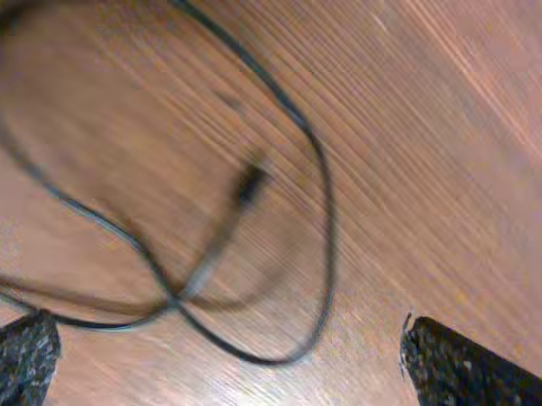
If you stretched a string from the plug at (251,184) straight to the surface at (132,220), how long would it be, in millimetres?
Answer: 55 mm
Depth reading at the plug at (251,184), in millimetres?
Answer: 168 mm
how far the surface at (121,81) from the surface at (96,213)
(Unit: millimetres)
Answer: 57 mm
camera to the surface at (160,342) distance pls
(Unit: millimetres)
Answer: 162 mm
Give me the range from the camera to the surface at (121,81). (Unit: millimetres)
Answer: 150 mm
